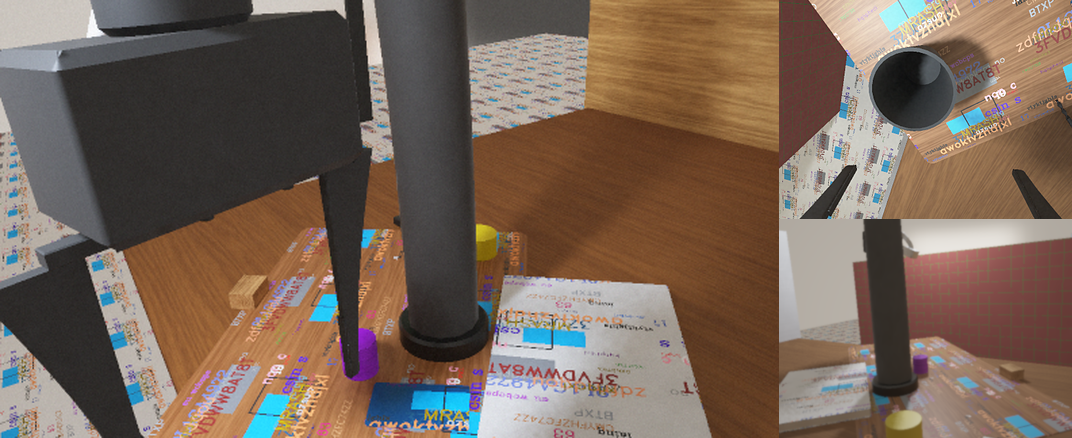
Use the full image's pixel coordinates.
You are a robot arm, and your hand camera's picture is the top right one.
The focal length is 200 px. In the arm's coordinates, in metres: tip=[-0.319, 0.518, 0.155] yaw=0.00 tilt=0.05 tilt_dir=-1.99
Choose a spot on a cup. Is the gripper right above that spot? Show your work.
Cup: pixel (913, 88)
Where the gripper would land: (936, 119)
Error right in the picture ~ -0.032 m
Error up in the picture ~ 0.004 m
Picture right, in the arm's axes = (cos(yaw), sin(yaw)) = (cos(0.00), sin(0.00)) = (1.000, 0.000)
Picture up, in the arm's axes = (-sin(yaw), cos(yaw)) = (0.000, 1.000)
Move = error right * picture right + error up * picture up = -0.032 * (1.000, 0.000) + 0.004 * (0.000, 1.000) = (-0.032, 0.004) m
Target = tip + move = (-0.319, 0.518) + (-0.032, 0.004) = (-0.351, 0.522) m
Distance to move = sqrt((-0.032)**2 + 0.004**2) = 0.032 m
Lined up (within 0.02 m)? 0.032 >= 0.02, so no
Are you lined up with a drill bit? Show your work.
Drill bit: pixel (1067, 116)
Where the gripper would land: (936, 119)
Error right in the picture ~ 0.182 m
Error up in the picture ~ -0.038 m
Picture right, in the arm's axes = (cos(yaw), sin(yaw)) = (cos(0.00), sin(0.00)) = (1.000, 0.000)
Picture up, in the arm's axes = (-sin(yaw), cos(yaw)) = (0.000, 1.000)
Move = error right * picture right + error up * picture up = 0.182 * (1.000, 0.000) + (-0.038) * (0.000, 1.000) = (0.182, -0.038) m
Target = tip + move = (-0.319, 0.518) + (0.182, -0.038) = (-0.137, 0.480) m
Distance to move = sqrt(0.182**2 + (-0.038)**2) = 0.186 m
Lined up (within 0.02 m)? 0.186 >= 0.02, so no
